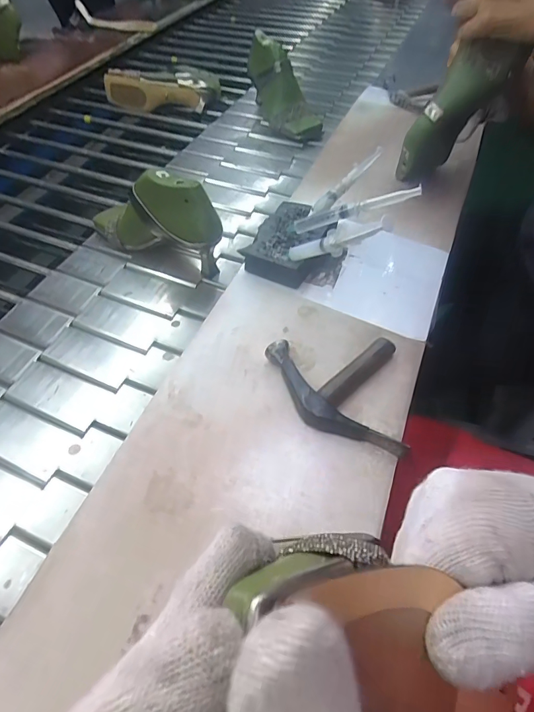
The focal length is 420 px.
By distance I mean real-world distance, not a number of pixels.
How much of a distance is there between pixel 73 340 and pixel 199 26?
134.6 cm

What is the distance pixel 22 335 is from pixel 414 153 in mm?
619

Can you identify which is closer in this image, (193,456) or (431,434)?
(193,456)

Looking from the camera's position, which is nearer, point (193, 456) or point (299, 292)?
point (193, 456)

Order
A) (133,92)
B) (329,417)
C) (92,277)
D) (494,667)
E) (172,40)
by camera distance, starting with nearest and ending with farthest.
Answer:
(494,667) < (329,417) < (92,277) < (133,92) < (172,40)

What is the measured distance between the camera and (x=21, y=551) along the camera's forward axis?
0.401 m

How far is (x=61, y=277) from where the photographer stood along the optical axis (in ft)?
2.076

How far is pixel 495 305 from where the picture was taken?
76.8 cm

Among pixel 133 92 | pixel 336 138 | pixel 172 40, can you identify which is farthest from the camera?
pixel 172 40

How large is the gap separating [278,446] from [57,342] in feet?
1.135

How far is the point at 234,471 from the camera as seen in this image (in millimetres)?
391

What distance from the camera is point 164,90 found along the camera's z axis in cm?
93.7

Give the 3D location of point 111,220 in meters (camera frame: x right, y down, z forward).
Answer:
(-0.246, -0.213, 0.659)

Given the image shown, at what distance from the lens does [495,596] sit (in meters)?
0.152

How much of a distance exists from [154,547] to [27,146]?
3.067 feet

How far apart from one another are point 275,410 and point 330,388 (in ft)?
0.199

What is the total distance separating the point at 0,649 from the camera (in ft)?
1.004

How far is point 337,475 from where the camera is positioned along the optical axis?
1.277 ft

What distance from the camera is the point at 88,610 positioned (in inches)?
12.61

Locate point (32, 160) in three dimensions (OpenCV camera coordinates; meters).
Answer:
(-0.490, -0.410, 0.873)

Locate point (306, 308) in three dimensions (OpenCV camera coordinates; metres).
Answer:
(0.048, -0.059, 0.510)

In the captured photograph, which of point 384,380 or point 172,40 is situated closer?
point 384,380

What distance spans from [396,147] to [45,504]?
2.678 feet
